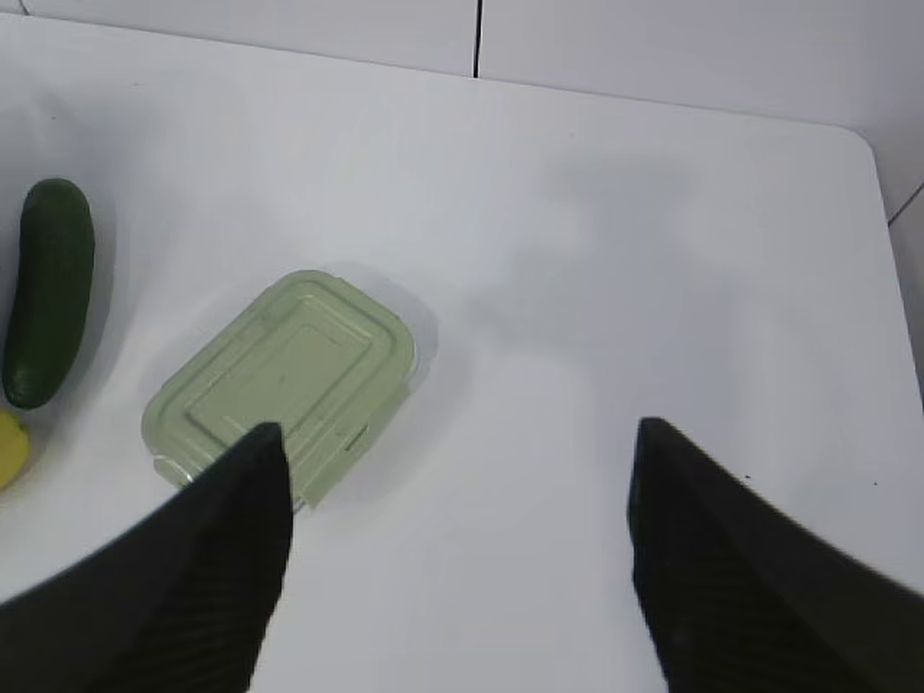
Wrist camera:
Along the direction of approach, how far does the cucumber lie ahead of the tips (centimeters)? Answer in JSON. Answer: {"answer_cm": 31.2}
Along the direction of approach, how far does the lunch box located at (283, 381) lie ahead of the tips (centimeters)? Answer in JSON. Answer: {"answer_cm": 23.8}
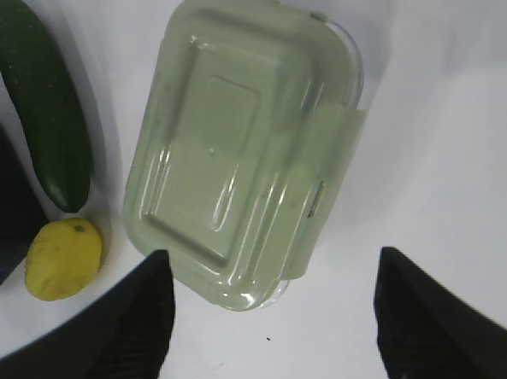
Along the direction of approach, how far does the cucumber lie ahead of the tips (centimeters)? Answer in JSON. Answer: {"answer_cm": 18.3}
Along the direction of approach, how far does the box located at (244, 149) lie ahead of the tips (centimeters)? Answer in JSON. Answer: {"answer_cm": 7.5}
